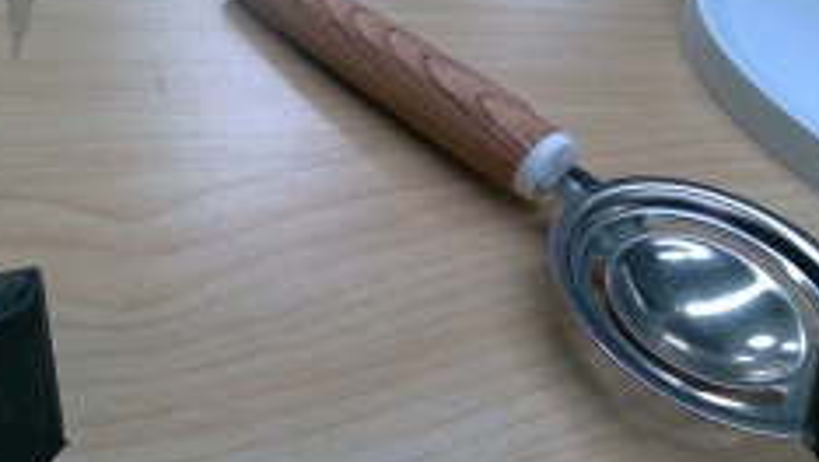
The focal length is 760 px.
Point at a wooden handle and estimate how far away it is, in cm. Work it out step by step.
Location: (439, 96)
Edge pixels: (376, 98), (416, 37)
Size in pixels = sqrt((416 - 376)^2 + (98 - 37)^2) = 73 px
Real size ≈ 1.9 cm
Distance = focal length * real size / size in pixels = 760 * 1.9 / 73 = 19.8 cm
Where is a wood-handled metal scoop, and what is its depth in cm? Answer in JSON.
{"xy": [694, 281], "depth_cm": 15.8}
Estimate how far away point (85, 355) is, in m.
0.14
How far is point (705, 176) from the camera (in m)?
0.21
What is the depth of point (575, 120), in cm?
22.0
